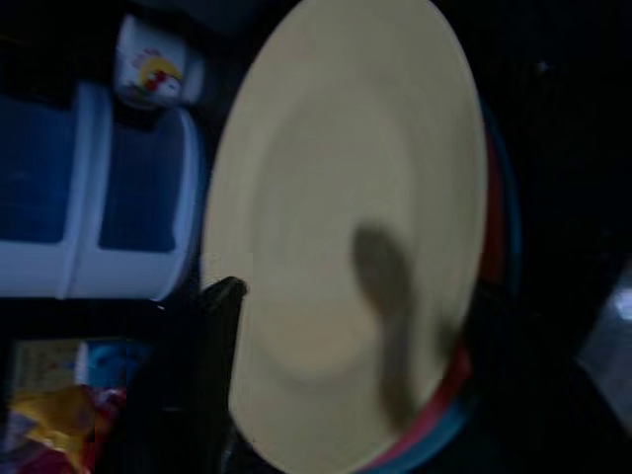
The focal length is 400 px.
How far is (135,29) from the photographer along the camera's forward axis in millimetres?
404

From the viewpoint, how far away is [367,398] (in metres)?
0.151

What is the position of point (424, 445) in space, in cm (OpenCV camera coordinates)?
(3.5, 7.3, 13.5)

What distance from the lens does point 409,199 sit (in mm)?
160

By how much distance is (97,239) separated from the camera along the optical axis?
37.7 centimetres

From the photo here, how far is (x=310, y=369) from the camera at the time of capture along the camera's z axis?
0.188 metres

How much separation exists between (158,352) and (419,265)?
0.315ft

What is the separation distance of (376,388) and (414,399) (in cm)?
2.3

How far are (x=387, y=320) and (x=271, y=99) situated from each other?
0.488ft

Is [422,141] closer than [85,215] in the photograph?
Yes

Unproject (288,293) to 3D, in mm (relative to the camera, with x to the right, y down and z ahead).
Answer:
(-17, 33, 215)

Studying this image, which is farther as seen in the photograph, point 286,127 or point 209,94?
point 209,94

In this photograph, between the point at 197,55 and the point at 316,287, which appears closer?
the point at 316,287

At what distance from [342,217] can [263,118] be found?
93 millimetres

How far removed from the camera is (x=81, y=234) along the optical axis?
0.364m

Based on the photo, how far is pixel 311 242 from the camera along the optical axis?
0.684 ft

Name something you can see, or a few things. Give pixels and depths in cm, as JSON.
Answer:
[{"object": "yellow plate", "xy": [345, 227], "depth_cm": 19.1}]

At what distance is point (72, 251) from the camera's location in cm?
36.3
